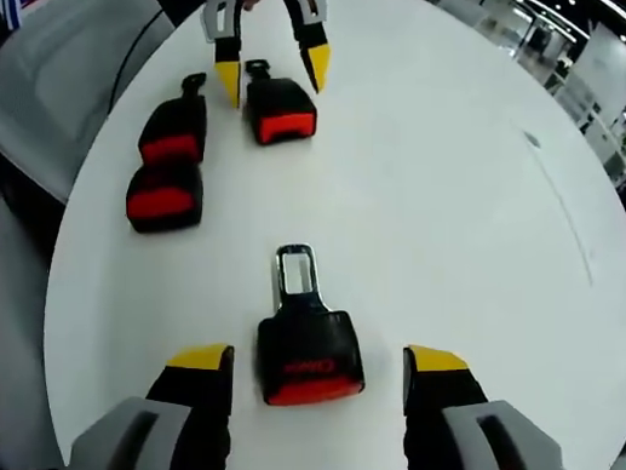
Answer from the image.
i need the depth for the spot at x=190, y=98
7.4 inches
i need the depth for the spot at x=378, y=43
14.0 inches
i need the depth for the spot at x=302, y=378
4.2 inches
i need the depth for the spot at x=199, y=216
6.1 inches
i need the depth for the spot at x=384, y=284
6.4 inches
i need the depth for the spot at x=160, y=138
6.1 inches
